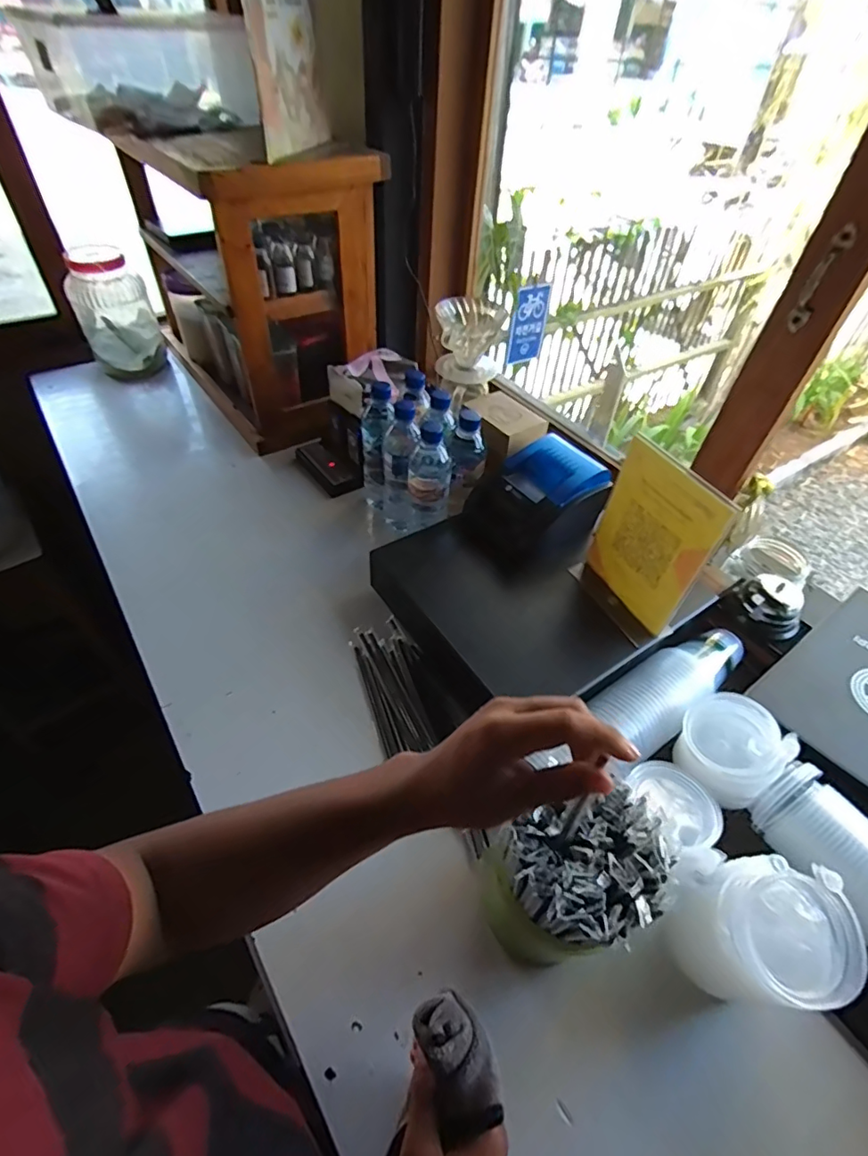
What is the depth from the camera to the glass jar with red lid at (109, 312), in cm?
111.2
